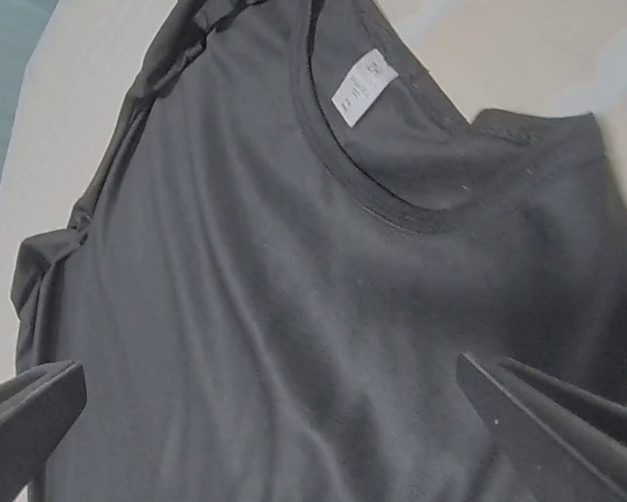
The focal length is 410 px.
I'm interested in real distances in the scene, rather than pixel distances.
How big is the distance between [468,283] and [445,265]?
0.033 feet

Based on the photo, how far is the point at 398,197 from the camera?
0.502ft

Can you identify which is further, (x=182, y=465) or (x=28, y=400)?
(x=182, y=465)

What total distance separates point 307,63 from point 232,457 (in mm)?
194

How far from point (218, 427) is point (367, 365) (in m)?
0.09

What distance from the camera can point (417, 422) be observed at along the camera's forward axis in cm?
13.6

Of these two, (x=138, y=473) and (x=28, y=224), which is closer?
(x=138, y=473)

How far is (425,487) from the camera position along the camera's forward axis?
130 mm

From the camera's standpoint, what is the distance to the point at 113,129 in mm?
357

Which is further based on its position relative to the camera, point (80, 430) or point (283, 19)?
point (80, 430)

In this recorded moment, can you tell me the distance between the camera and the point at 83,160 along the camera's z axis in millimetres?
403

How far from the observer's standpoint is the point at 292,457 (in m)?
0.17

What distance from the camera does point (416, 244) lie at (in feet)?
0.48

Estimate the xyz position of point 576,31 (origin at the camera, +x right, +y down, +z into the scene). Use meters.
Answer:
(0.090, -0.067, 0.113)

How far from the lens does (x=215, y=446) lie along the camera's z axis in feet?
0.66

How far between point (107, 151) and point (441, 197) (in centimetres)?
31.4

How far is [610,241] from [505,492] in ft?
0.25

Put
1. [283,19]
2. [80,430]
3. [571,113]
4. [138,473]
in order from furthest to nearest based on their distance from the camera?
[80,430]
[138,473]
[283,19]
[571,113]

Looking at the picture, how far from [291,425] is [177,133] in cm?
19.8

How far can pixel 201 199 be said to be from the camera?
23.4 centimetres

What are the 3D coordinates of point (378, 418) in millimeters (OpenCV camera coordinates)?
(23, 59, 145)

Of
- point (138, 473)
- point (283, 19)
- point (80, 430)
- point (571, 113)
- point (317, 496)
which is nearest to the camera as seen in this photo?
point (571, 113)

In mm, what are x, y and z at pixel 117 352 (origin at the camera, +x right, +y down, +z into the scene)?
(-139, 78, 282)
